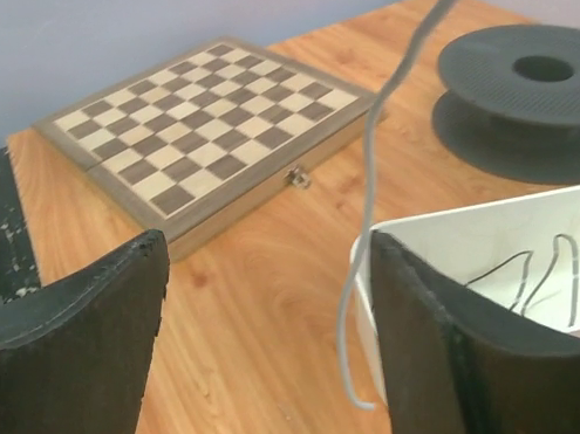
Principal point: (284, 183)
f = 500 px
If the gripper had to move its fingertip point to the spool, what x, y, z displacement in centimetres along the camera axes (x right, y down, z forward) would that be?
(25.2, -10.7, 30.7)
